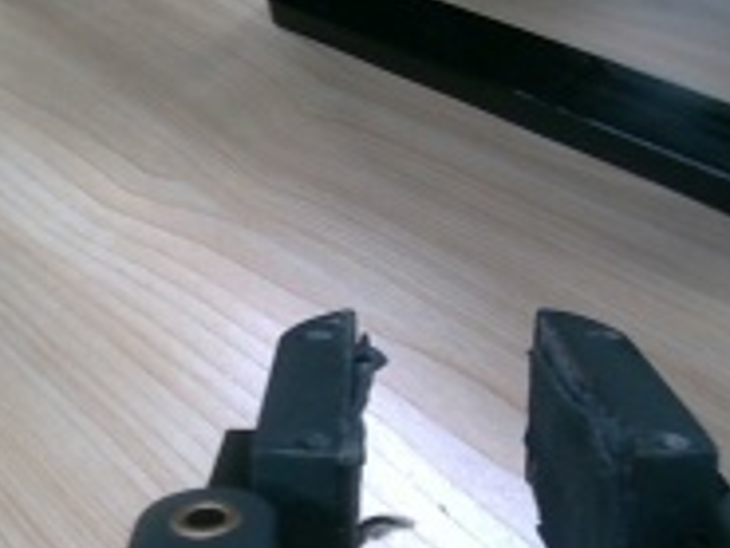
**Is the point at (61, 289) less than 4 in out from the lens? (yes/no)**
No.

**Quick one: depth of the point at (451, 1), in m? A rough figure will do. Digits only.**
0.32

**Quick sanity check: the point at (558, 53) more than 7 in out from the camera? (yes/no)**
Yes.

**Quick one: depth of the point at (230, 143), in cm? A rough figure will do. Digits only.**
30

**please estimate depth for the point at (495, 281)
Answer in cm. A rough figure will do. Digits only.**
24

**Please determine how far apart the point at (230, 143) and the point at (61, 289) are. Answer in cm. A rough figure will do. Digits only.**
8

